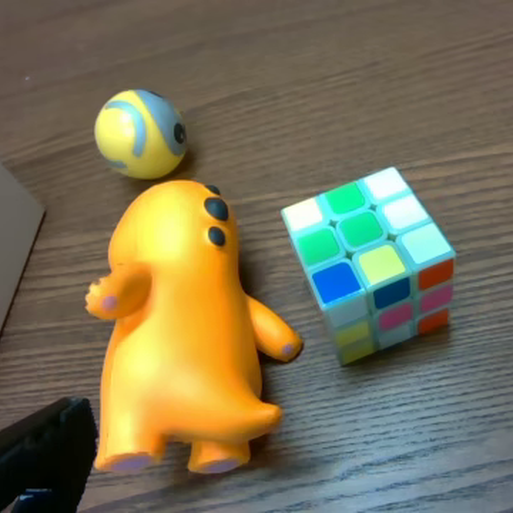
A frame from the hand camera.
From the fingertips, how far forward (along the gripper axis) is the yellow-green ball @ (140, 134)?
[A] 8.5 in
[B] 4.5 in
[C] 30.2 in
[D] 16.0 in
A
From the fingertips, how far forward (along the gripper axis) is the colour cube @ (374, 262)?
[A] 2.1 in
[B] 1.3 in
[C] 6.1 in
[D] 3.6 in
D
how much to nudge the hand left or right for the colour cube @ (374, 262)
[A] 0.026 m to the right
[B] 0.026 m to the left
A
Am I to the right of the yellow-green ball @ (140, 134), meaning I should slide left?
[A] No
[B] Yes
B
